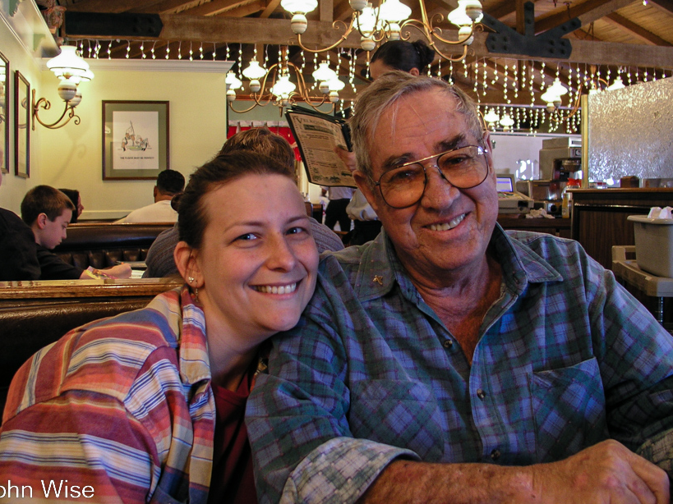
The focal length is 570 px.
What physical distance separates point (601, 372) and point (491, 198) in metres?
0.41

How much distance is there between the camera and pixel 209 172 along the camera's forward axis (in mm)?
1156

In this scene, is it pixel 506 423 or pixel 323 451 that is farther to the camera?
pixel 506 423

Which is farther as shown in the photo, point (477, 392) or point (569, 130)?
point (569, 130)

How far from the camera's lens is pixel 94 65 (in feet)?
22.6

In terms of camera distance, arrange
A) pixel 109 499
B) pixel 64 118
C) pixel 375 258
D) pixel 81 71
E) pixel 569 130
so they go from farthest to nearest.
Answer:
pixel 569 130 → pixel 64 118 → pixel 81 71 → pixel 375 258 → pixel 109 499

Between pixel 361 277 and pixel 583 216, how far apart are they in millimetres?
4009

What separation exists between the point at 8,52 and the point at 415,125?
479 cm

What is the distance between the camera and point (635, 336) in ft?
3.57

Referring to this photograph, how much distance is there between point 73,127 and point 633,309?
700cm

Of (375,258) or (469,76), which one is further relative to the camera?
(469,76)

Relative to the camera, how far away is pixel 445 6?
30.0ft

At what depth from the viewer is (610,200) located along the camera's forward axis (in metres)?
4.33

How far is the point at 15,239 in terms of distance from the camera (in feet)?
7.57

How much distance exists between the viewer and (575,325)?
1.13 metres

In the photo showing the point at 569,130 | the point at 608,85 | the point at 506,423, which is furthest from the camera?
the point at 569,130

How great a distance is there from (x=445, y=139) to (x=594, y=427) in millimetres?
628

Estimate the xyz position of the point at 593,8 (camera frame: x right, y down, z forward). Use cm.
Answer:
(356, -337, 789)

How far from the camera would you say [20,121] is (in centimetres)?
536

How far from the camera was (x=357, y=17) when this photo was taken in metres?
4.03

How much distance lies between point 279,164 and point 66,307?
0.55 m

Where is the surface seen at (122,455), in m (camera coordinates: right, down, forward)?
(-0.33, 0.31, 0.89)

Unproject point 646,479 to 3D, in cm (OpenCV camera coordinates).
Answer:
(44, 33, 82)
